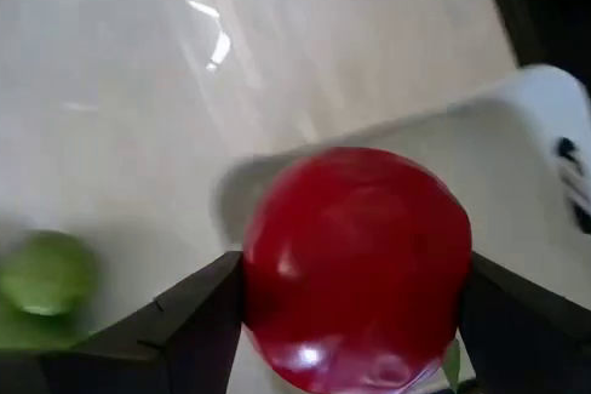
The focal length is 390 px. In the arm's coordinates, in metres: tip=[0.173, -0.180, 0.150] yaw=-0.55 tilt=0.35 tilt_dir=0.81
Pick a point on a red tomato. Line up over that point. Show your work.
Red tomato: pixel (354, 273)
Where the gripper would land: (350, 271)
Gap right in the picture ~ -0.003 m
Gap up in the picture ~ 0.004 m
Picture right, in the arm's axes = (cos(yaw), sin(yaw)) = (cos(-0.55), sin(-0.55)) = (0.853, -0.523)
Picture up, in the arm's axes = (-sin(yaw), cos(yaw)) = (0.523, 0.853)
Move = gap right * picture right + gap up * picture up = -0.003 * (0.853, -0.523) + 0.004 * (0.523, 0.853) = (0.000, 0.005) m
New position = tip + move = (0.173, -0.180) + (0.000, 0.005) = (0.173, -0.175) m
Distance to move = sqrt(0.000**2 + 0.005**2) = 0.005 m
Lined up already (within 0.02 m)? 0.005 < 0.02, so yes
